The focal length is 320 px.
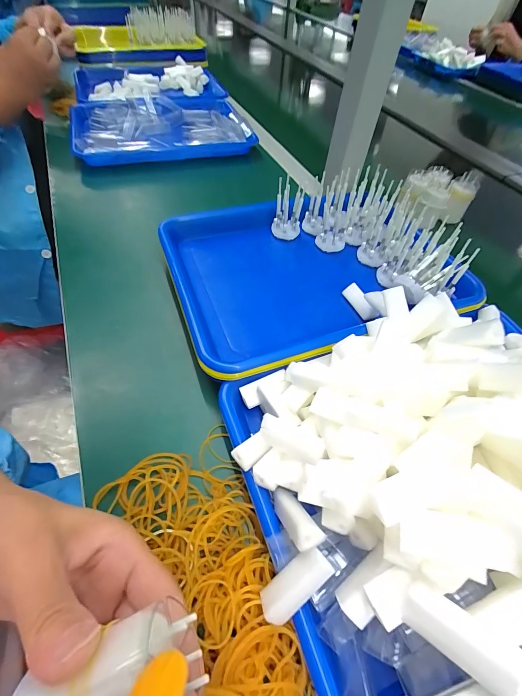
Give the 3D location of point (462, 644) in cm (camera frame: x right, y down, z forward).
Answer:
(8.9, 13.1, 14.1)

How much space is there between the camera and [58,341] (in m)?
1.078

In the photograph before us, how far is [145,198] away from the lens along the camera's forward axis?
0.527m

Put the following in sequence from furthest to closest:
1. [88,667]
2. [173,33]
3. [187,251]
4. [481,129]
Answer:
[481,129] > [173,33] > [187,251] > [88,667]

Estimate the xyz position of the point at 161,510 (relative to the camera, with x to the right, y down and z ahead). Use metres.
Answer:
(-0.075, 0.123, 0.242)

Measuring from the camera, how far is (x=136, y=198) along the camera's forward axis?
1.718 feet

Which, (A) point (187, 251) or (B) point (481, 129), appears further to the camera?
(B) point (481, 129)

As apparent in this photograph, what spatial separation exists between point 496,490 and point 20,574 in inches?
8.54

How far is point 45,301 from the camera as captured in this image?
0.923 m

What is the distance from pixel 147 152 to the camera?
56.7 centimetres

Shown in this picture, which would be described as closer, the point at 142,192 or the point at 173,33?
the point at 142,192

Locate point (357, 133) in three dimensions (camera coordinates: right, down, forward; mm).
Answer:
(133, -294, 438)

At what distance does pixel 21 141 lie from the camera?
0.696 m

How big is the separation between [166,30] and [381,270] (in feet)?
3.545

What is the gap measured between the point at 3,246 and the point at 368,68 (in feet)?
2.708

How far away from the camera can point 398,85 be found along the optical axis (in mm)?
1313

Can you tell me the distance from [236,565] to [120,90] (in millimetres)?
973

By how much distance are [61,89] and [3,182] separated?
26.5 cm

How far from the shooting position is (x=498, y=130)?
1.499 meters

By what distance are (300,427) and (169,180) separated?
50.6 centimetres

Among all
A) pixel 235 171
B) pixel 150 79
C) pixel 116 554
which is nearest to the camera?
pixel 116 554

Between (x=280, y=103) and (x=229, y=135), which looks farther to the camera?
(x=280, y=103)

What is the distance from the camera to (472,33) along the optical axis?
1374mm
